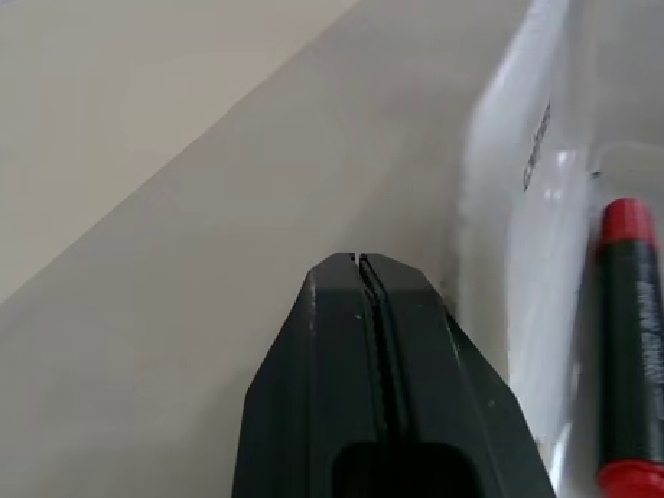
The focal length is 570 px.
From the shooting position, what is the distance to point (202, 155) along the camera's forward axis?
27.2 centimetres

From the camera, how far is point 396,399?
6.2cm

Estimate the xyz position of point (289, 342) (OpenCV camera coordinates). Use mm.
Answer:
(-5, 12, 71)

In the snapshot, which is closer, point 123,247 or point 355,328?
point 355,328

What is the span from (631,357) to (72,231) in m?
0.202

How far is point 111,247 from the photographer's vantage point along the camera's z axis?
21.8 cm

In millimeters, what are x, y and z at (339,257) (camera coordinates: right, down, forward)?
(1, 1, 91)

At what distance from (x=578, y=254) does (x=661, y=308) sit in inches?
1.23

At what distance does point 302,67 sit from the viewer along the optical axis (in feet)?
1.182

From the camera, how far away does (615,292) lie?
16.1 cm

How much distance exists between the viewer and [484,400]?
0.064 metres

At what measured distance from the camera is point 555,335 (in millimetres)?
155

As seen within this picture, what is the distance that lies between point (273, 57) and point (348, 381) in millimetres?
348

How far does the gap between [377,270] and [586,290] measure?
12.1 cm

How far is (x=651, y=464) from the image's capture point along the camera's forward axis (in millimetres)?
120

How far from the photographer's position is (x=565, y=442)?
0.140 meters

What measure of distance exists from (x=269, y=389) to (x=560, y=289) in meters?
0.124

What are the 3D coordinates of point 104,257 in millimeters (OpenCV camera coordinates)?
(-87, 3, 214)

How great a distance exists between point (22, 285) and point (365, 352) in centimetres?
18.0
